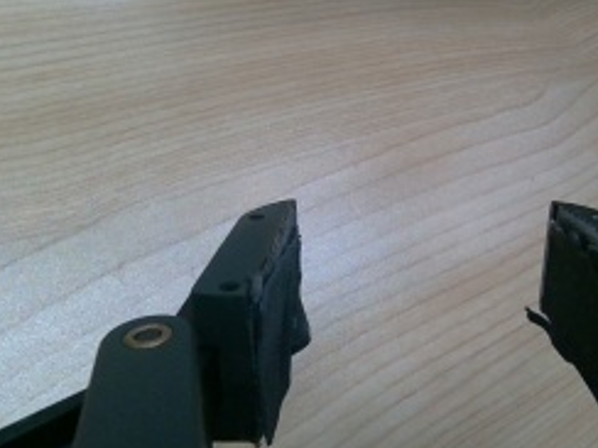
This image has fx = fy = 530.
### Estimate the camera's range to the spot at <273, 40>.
7 inches

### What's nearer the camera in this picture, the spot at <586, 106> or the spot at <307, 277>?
the spot at <307, 277>

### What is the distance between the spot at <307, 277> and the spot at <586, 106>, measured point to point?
5 inches

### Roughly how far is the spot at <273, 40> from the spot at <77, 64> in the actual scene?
2 inches

